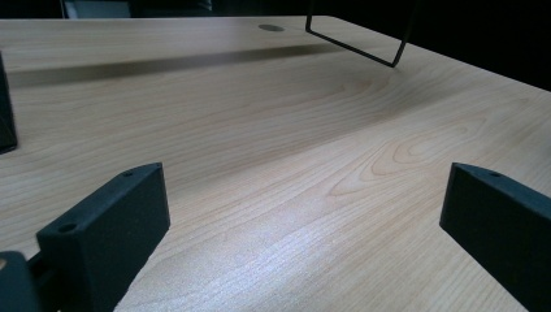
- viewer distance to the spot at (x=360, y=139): 308 mm
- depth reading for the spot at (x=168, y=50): 464 mm
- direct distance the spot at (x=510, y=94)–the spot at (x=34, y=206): 701 mm
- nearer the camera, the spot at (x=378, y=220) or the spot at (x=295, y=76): The spot at (x=378, y=220)
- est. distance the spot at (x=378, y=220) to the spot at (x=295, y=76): 299 mm
